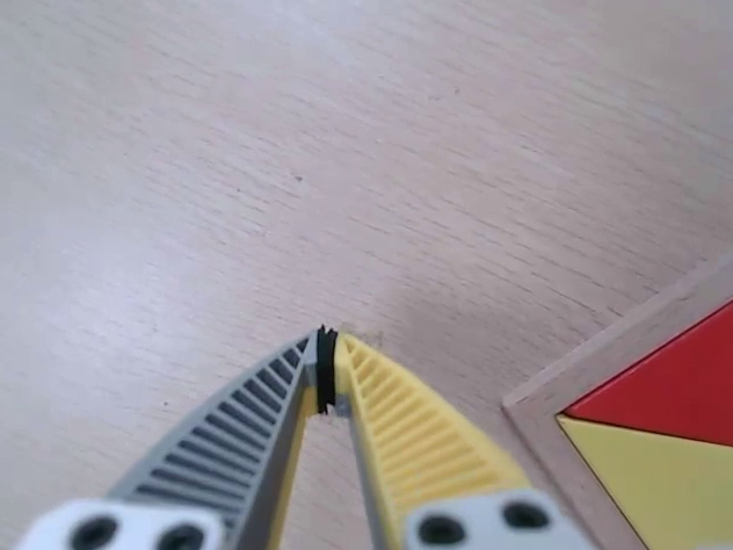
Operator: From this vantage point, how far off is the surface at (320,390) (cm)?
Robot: 12
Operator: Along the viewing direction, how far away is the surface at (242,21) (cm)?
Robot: 15
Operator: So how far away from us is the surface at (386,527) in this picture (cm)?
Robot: 8
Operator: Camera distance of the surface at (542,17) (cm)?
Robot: 15
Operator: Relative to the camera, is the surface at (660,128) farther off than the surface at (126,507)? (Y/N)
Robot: Y.
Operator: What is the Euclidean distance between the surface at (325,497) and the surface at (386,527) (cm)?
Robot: 9
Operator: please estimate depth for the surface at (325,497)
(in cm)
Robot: 16
